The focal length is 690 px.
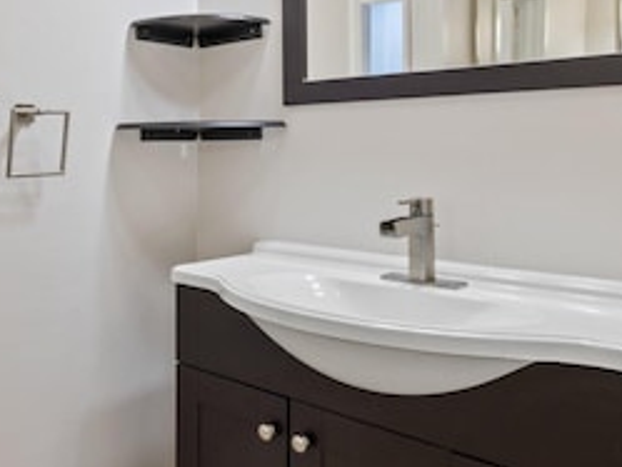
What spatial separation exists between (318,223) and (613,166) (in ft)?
2.05

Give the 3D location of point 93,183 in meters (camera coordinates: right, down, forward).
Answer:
(-0.54, -0.12, 1.67)

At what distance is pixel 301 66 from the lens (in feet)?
5.77

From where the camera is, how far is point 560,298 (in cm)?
147

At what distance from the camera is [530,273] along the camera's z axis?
5.00 ft

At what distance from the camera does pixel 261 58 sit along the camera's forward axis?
1841 mm

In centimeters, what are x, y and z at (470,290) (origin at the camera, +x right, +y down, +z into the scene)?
(29, 10, 152)

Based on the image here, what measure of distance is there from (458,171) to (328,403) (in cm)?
57

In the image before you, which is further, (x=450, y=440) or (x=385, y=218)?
(x=385, y=218)

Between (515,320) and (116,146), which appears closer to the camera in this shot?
(515,320)

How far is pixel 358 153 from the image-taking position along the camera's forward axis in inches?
67.3

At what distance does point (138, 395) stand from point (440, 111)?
3.41ft

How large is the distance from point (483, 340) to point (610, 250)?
1.44 feet

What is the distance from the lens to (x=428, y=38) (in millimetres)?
1602

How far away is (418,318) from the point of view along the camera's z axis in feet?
4.88

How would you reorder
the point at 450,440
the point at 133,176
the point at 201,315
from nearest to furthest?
the point at 450,440 < the point at 201,315 < the point at 133,176

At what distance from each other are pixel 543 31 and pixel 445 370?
27.9 inches

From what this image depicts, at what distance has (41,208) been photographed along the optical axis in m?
1.54

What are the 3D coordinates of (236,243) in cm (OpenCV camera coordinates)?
(-22, 3, 193)

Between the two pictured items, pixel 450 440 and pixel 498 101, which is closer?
pixel 450 440

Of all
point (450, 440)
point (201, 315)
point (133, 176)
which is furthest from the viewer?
point (133, 176)

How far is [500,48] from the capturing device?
5.00ft

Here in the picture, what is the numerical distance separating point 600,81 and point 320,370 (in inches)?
28.5
